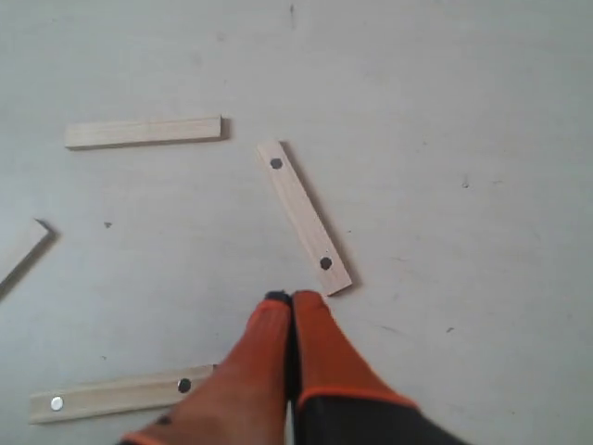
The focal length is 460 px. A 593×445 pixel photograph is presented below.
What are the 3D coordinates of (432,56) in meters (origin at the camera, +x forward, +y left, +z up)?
(0.320, -0.095, 0.102)

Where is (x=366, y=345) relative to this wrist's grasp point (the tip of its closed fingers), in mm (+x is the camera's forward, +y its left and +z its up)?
(147, -42, -51)

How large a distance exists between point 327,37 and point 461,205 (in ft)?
0.505

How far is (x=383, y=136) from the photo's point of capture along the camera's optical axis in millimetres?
305

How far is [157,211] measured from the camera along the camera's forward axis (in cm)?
30.5

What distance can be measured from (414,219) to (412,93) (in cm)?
8.9

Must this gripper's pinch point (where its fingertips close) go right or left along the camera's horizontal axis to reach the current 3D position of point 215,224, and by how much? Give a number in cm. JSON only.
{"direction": "left", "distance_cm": 5.2}

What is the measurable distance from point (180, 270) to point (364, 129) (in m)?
0.152

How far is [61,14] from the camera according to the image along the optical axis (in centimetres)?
37.0

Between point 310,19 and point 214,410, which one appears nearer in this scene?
point 214,410

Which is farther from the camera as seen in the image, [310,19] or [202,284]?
[310,19]

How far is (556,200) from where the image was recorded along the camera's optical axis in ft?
0.921

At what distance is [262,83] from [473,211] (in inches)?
6.57

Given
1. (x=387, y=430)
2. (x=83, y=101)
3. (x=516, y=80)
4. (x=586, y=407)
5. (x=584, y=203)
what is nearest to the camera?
(x=387, y=430)

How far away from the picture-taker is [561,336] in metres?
0.258

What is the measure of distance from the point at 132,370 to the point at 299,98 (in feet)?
0.674

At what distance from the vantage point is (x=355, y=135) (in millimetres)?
307

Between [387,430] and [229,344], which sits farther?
[229,344]

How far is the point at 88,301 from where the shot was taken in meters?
0.292

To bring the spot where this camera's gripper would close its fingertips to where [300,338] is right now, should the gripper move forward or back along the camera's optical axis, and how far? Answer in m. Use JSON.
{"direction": "back", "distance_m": 0.028}

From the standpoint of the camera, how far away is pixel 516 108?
302 mm

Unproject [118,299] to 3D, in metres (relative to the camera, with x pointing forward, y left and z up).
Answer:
(0.290, 0.112, -0.061)

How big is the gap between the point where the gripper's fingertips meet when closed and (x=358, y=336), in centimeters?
16.0

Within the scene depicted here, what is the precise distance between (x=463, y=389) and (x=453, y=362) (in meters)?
0.015

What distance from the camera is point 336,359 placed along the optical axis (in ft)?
0.273

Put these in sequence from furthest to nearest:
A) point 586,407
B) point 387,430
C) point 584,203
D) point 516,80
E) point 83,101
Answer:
point 83,101 > point 516,80 > point 584,203 > point 586,407 > point 387,430

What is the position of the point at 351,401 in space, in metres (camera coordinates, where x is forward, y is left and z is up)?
(0.070, -0.009, -0.030)
